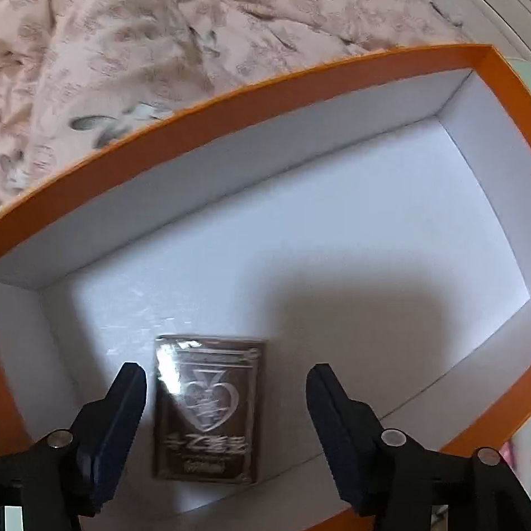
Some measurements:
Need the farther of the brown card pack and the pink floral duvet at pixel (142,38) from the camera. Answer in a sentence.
Between the brown card pack and the pink floral duvet, the object deeper in the scene is the pink floral duvet.
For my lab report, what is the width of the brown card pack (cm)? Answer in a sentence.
A grasp on the brown card pack requires a jaw opening of about 4.2 centimeters.
